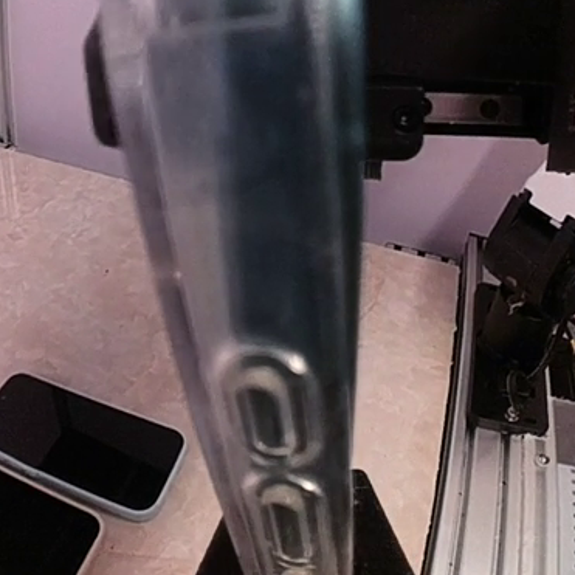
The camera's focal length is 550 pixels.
What is the full left/right, up/down, forward/back move of the jaws toward the phone located at (24, 540) in millimeters? Format: JSON Use signs: + is right and up and forward. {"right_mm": -160, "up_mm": -196, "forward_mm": 89}
